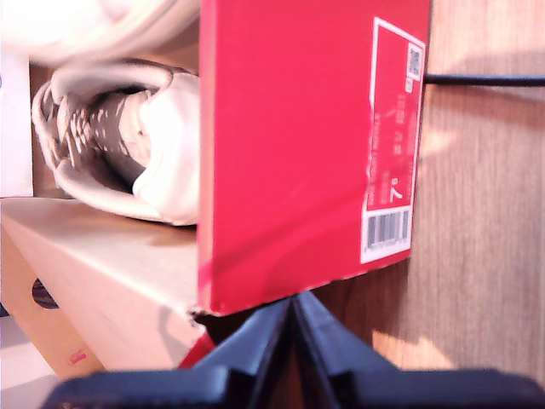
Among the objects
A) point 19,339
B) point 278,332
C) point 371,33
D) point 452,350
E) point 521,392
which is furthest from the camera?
point 19,339

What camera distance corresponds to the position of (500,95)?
0.148 meters

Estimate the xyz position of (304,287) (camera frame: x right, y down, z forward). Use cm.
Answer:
(0.7, 2.4, 12.0)

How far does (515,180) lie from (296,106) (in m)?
0.093

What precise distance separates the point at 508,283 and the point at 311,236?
0.085 metres

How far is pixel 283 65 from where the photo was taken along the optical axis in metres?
0.103

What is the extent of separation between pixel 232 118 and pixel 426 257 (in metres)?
0.115

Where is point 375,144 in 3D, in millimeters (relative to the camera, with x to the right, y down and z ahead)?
(33, -24, 137)

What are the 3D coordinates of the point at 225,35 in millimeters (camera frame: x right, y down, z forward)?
(-13, -42, 91)

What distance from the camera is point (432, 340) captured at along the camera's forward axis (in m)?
0.169

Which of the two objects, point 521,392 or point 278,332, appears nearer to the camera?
point 521,392

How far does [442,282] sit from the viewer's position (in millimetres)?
165

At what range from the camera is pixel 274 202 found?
0.353ft

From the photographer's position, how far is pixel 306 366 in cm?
10.1

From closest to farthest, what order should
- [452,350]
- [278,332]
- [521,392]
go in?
1. [521,392]
2. [278,332]
3. [452,350]

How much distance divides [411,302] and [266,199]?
10.4cm

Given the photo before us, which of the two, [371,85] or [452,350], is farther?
[452,350]

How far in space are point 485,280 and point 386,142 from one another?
0.226ft

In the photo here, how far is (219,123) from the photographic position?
0.305ft

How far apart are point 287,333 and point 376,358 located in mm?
36

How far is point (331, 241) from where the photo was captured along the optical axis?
127 millimetres

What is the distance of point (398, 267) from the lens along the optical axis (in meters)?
0.179

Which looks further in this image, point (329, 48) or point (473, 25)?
point (473, 25)
